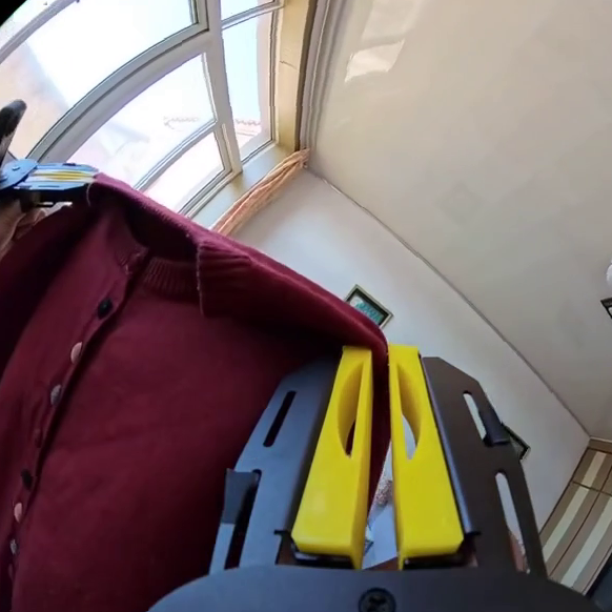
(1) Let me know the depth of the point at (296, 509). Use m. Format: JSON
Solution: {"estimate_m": 0.06}
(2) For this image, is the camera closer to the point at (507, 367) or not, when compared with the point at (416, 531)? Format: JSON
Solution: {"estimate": false}
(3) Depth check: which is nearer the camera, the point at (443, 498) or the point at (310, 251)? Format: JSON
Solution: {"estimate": "point at (443, 498)"}
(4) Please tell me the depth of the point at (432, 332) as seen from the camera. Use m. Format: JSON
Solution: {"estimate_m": 2.82}
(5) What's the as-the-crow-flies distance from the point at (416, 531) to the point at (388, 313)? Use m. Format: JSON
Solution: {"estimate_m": 2.91}
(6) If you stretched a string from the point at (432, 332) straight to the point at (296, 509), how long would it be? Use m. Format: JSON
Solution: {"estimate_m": 3.05}
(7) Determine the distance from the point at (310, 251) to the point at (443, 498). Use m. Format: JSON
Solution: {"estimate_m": 2.97}
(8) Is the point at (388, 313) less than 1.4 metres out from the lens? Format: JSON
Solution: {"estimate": false}
